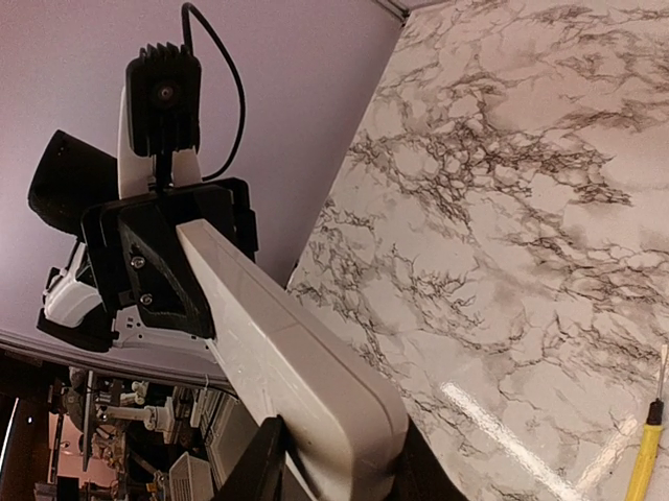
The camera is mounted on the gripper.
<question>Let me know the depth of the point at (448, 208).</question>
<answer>Approximately 46.2 cm.</answer>
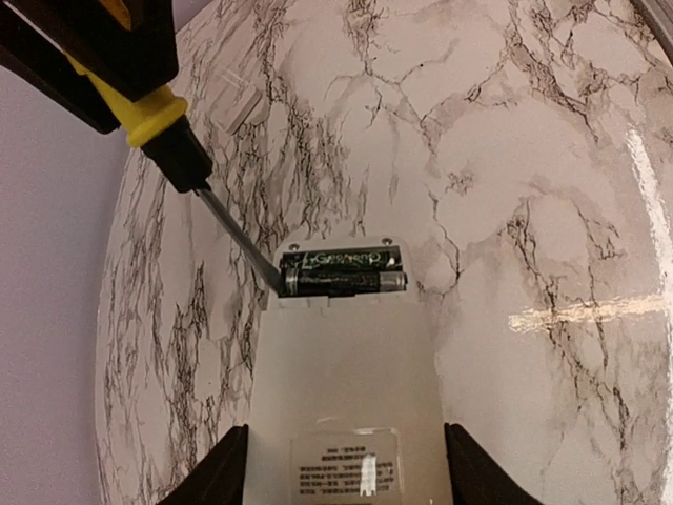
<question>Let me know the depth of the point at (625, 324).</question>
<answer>Approximately 12.4 cm.</answer>
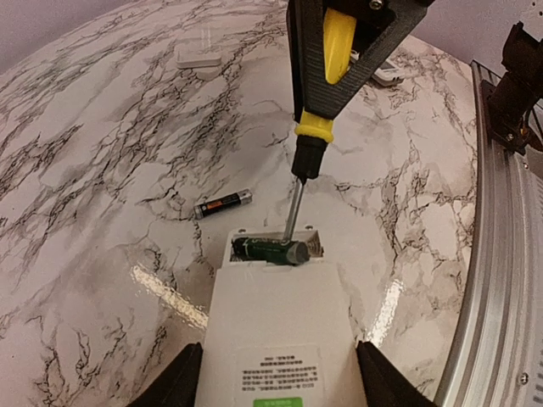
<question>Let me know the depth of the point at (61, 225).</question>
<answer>Approximately 18.1 cm.</answer>
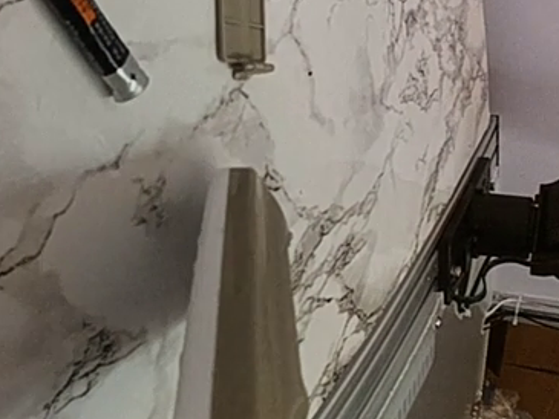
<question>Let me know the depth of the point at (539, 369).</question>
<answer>Approximately 210.8 cm.</answer>
